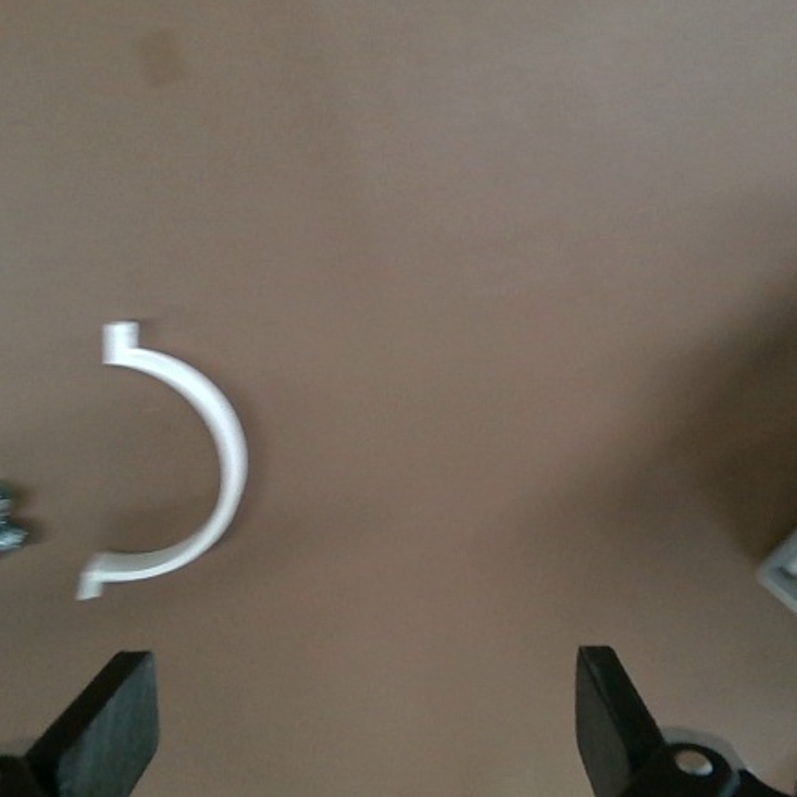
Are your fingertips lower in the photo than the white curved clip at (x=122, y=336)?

yes

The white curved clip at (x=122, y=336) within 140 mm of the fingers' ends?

no

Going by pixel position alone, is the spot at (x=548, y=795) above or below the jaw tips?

below

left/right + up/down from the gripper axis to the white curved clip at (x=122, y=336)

181 mm left, 74 mm up

